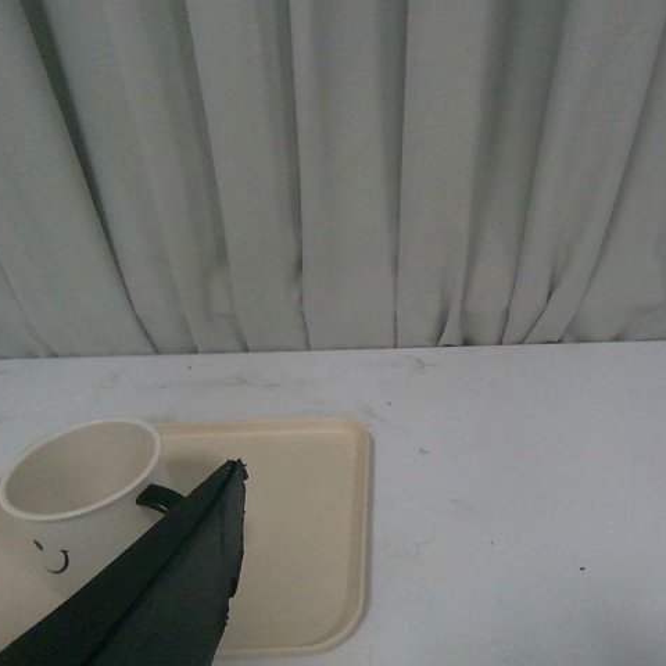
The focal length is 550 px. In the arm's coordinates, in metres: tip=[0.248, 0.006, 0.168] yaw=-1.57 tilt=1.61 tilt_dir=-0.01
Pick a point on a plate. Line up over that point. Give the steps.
Plate: pixel (307, 557)
Where the gripper would land: below the image
Gap right in the image ~ -0.083 m
Gap up in the image ~ 0.199 m
Image right, in the arm's axes = (cos(yaw), sin(yaw)) = (cos(-1.57), sin(-1.57)) = (0.001, -1.000)
Image up, in the arm's axes = (-sin(yaw), cos(yaw)) = (1.000, 0.001)
Move = gap right * image right + gap up * image up = -0.083 * (0.001, -1.000) + 0.199 * (1.000, 0.001) = (0.199, 0.083) m
Target = tip + move = (0.248, 0.006) + (0.199, 0.083) = (0.447, 0.089) m
Distance to move = sqrt(0.199**2 + 0.083**2) = 0.216 m
Lined up already (within 0.02 m)? 0.216 >= 0.02, so no
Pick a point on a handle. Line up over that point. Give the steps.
Handle: pixel (154, 494)
Where the gripper would land: below the image
Gap right in the image ~ -0.166 m
Gap up in the image ~ 0.178 m
Image right, in the arm's axes = (cos(yaw), sin(yaw)) = (cos(-1.57), sin(-1.57)) = (0.001, -1.000)
Image up, in the arm's axes = (-sin(yaw), cos(yaw)) = (1.000, 0.001)
Move = gap right * image right + gap up * image up = -0.166 * (0.001, -1.000) + 0.178 * (1.000, 0.001) = (0.178, 0.166) m
Target = tip + move = (0.248, 0.006) + (0.178, 0.166) = (0.426, 0.172) m
Distance to move = sqrt(0.178**2 + 0.166**2) = 0.243 m
Lined up already (within 0.02 m)? 0.243 >= 0.02, so no
